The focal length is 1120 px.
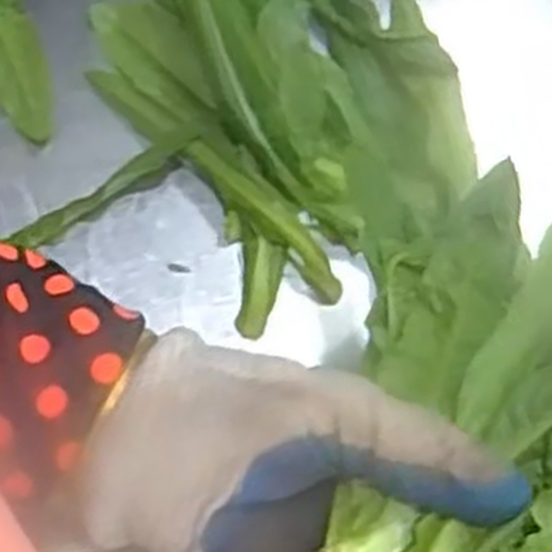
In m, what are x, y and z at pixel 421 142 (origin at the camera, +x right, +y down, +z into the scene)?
(0.075, -0.070, 0.584)

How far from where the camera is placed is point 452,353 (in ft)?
1.234

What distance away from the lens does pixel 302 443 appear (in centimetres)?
34.0

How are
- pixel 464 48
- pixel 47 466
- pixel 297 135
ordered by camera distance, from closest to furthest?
1. pixel 47 466
2. pixel 297 135
3. pixel 464 48

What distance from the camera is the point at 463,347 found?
37.6 centimetres

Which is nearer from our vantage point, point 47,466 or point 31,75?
point 47,466

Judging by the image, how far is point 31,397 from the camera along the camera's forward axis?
33.9 centimetres

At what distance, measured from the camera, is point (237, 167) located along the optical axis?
1.773ft

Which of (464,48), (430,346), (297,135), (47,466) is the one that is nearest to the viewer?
(47,466)

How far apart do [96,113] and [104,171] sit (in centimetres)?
3.5

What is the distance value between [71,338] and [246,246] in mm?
208

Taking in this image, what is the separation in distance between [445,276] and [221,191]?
0.587 ft

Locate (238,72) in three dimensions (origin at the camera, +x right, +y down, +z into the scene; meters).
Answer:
(-0.018, -0.097, 0.535)

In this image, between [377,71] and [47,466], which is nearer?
[47,466]

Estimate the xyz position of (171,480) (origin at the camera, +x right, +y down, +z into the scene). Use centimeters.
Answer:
(-3.1, 6.1, 33.8)

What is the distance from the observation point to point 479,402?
1.183ft

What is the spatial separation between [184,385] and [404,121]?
278mm

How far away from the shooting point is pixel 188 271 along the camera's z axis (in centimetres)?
55.1

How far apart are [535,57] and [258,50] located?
160 mm

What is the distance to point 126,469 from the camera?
33.8 centimetres

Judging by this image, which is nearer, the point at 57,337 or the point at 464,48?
the point at 57,337

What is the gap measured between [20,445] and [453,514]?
13.1 centimetres

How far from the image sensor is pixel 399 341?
38.1cm
